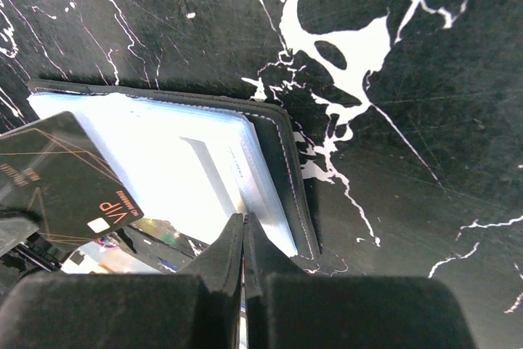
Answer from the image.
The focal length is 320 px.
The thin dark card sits 148 mm from the camera.
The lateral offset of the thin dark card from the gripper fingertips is 96 mm left.
